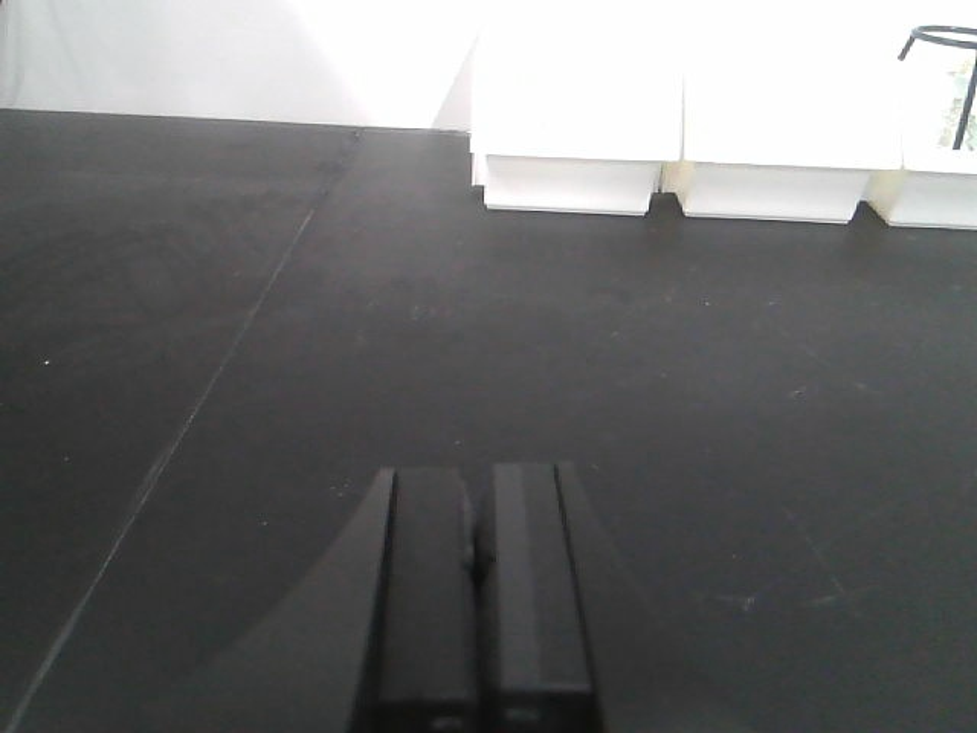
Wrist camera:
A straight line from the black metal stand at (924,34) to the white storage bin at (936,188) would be 16 cm long.
